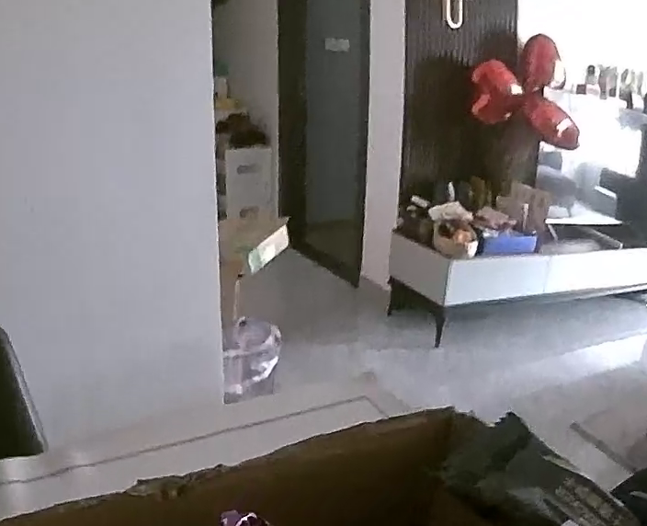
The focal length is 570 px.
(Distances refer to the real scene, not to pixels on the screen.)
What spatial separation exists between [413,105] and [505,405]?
128.7 centimetres

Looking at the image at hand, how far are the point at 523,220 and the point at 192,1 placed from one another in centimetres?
182.6

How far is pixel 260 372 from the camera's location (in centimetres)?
162.7

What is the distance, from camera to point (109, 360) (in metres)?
1.248

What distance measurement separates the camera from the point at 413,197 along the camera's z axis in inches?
96.80

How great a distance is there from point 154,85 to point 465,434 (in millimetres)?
1071

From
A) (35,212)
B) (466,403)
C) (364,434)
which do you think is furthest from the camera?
(466,403)

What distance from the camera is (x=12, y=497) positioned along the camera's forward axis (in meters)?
0.373

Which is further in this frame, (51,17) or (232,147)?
(232,147)

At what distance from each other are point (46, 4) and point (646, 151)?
133.22 inches

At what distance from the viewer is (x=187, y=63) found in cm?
115.1

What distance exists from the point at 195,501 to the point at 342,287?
2725 mm

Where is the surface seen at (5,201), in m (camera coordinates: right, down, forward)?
(-0.629, -0.159, 1.027)

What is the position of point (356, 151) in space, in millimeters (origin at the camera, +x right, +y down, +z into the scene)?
(175, -578, 2874)

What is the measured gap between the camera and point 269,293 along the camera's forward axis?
278.3 centimetres

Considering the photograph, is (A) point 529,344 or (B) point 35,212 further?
(A) point 529,344

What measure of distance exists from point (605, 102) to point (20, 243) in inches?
118.71

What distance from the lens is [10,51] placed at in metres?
0.949

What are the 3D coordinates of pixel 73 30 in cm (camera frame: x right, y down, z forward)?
(-46.7, -50.2, 100.4)

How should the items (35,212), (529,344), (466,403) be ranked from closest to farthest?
(35,212), (466,403), (529,344)

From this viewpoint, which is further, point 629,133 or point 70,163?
point 629,133

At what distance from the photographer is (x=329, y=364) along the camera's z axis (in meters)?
2.129

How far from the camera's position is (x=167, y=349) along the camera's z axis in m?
1.323
